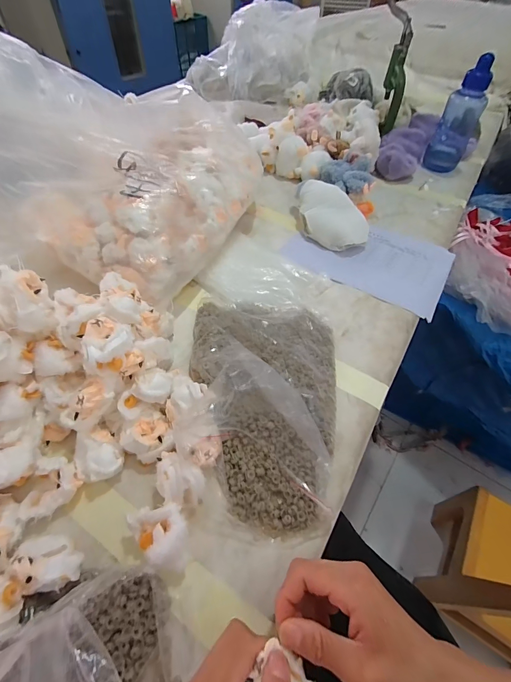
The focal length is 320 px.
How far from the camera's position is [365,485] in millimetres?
1036

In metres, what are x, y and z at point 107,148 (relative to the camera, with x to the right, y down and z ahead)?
(-0.242, -0.315, 0.529)

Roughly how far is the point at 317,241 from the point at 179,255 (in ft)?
0.96

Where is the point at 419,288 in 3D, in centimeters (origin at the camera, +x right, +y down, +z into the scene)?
(29.9, -9.5, 59.0)

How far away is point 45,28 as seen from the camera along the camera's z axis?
1.73 m

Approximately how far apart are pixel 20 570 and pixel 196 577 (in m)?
0.15

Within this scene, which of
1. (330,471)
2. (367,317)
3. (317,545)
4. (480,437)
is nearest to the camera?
(317,545)

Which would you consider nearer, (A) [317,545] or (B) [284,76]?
(A) [317,545]

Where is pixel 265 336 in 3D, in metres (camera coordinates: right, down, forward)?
(0.014, -0.007, 0.477)

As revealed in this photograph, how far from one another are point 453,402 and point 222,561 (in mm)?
927

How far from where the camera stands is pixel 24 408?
13.74 inches

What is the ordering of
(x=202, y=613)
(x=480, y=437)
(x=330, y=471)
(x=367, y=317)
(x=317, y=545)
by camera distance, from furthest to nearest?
(x=480, y=437)
(x=367, y=317)
(x=330, y=471)
(x=317, y=545)
(x=202, y=613)

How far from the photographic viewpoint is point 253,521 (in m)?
0.34

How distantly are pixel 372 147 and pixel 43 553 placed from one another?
95.0cm

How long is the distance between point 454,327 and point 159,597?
0.82 m

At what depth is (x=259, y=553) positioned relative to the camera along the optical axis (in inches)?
12.96

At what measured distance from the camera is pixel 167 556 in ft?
0.96

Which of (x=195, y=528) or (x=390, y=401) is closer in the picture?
(x=195, y=528)

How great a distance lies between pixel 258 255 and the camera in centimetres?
61.9

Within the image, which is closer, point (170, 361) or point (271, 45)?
point (170, 361)

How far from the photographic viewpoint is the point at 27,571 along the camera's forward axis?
281mm

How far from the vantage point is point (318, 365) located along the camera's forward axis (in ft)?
1.48

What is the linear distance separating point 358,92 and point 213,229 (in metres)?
0.85
